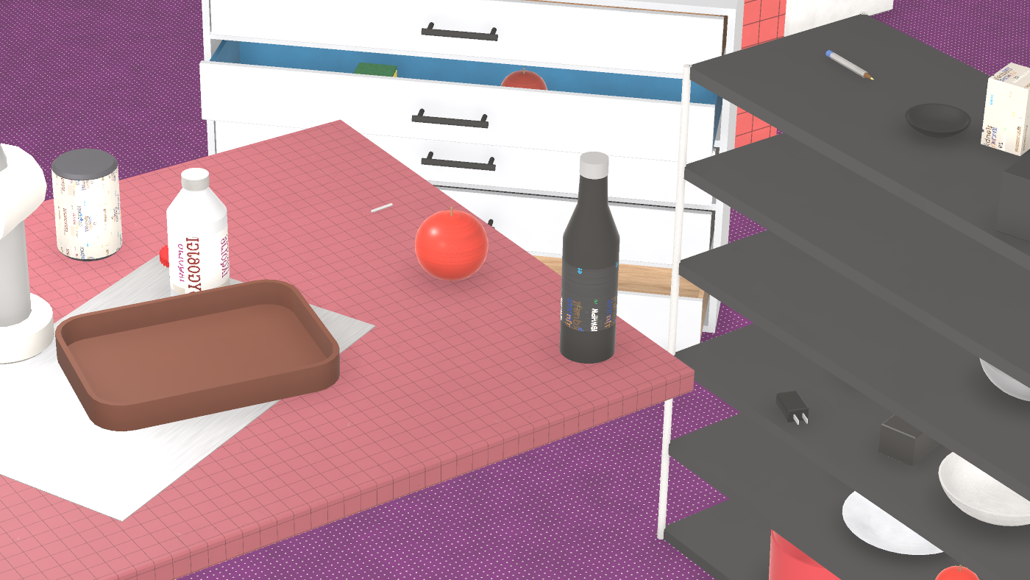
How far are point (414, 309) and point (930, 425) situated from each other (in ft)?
2.512

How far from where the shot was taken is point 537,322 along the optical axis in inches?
114.37

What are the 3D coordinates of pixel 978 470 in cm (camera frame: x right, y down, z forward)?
(61.0, 23.7, 348.1)

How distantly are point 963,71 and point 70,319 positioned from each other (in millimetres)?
1325

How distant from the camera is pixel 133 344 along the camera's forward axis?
2.840m

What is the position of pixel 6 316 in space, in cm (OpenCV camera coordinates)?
(-53.7, 2.8, 279.9)

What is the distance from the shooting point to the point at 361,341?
2863mm

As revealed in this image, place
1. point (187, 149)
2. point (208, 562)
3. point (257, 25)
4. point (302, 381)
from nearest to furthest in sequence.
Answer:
point (208, 562) < point (302, 381) < point (257, 25) < point (187, 149)

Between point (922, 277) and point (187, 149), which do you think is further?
point (187, 149)

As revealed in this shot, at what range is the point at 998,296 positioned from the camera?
331.0 centimetres

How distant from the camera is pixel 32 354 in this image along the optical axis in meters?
2.812

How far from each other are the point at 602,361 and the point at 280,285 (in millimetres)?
367

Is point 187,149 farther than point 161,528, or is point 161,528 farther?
point 187,149

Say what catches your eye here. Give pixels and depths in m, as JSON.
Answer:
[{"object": "tray", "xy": [196, 354], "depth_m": 2.825}]

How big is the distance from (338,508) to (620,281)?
198.0 cm

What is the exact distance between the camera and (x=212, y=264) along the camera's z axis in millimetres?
2893

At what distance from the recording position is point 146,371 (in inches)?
109.96

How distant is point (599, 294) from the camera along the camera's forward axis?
2.792 metres
